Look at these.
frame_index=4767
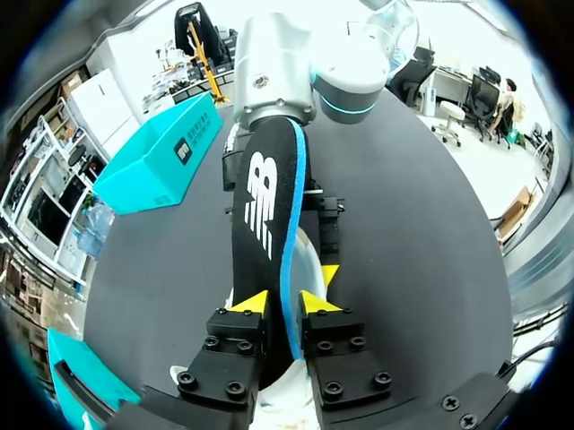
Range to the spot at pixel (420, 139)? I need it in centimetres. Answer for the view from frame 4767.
37.0 cm
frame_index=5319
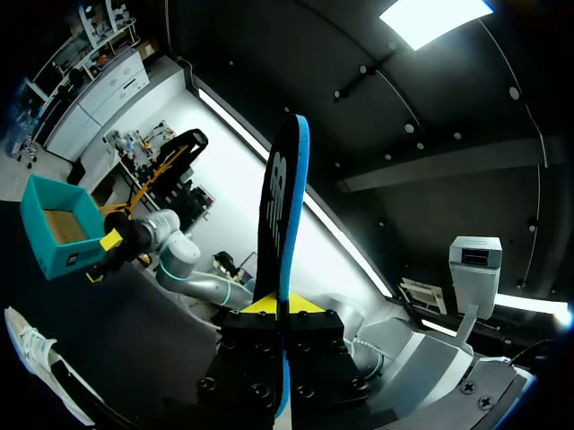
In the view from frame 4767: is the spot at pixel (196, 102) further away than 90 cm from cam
No
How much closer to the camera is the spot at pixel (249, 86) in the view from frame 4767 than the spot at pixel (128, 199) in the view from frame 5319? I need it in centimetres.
211.1 cm
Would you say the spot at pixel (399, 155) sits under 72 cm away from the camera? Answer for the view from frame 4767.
Yes
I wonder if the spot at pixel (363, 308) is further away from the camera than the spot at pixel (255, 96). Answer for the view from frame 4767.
Yes
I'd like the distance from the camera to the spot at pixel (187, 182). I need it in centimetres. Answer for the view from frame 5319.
255.2 cm
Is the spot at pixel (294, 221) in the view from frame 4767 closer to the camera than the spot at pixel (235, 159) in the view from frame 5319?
Yes
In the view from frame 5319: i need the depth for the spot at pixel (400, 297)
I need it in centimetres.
384.9 cm
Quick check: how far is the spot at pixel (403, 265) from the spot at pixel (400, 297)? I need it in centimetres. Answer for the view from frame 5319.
85.6 cm
